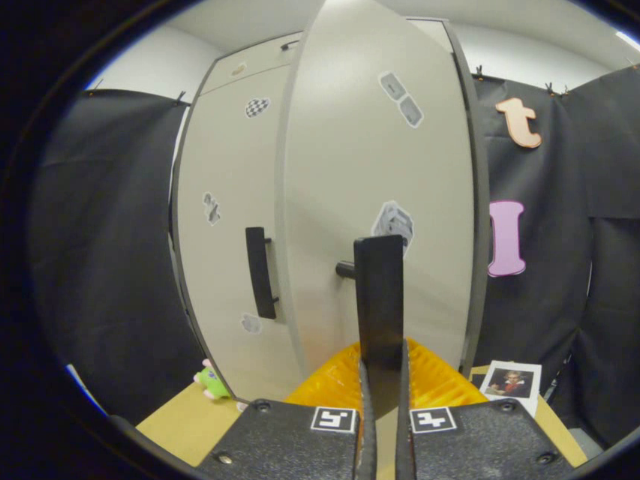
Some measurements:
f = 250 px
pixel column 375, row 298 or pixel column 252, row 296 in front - Pixel column 375, row 298.
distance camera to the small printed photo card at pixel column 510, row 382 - 15 inches.
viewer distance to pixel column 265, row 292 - 13 inches.
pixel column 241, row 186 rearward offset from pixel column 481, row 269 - 4 inches.
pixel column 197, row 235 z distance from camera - 16 inches.
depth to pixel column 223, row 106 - 15 inches.
